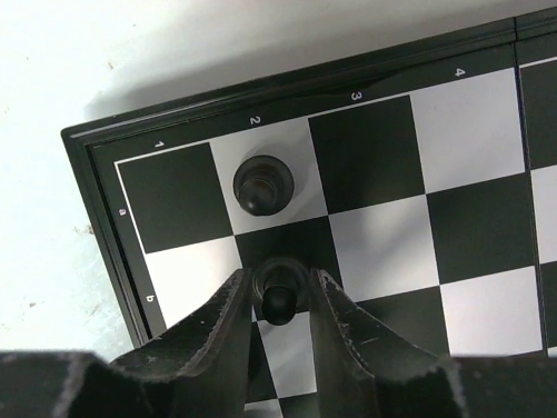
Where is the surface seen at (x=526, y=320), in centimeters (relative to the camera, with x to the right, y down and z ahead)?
(9.5, 4.3, 16.2)

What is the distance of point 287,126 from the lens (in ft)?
0.497

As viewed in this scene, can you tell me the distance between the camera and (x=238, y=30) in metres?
0.166

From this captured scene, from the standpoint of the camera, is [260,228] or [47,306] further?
[47,306]

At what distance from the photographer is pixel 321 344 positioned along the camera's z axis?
0.332 ft

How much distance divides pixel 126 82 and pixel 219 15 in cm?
4.4

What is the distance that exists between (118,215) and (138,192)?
0.012 meters

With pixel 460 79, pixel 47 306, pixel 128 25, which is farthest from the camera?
pixel 47 306

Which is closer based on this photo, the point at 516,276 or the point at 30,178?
the point at 516,276

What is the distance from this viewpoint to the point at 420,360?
2.73 inches

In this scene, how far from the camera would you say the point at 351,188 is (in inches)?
6.09

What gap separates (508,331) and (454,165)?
69 mm

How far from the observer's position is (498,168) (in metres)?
0.151

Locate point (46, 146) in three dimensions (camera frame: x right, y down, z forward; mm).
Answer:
(-95, -25, 178)

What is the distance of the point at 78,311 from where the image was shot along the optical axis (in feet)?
0.632

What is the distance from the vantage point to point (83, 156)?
6.14 inches

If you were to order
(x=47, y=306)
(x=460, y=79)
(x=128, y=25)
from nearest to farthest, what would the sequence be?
(x=460, y=79) < (x=128, y=25) < (x=47, y=306)

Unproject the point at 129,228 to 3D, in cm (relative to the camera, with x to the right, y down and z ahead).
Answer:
(-5.6, 0.7, 16.2)

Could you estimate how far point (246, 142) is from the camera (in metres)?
0.153

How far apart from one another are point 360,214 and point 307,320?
0.046 metres

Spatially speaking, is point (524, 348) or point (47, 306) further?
point (47, 306)

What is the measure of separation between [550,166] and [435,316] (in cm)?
6.7

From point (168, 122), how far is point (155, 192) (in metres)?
0.026
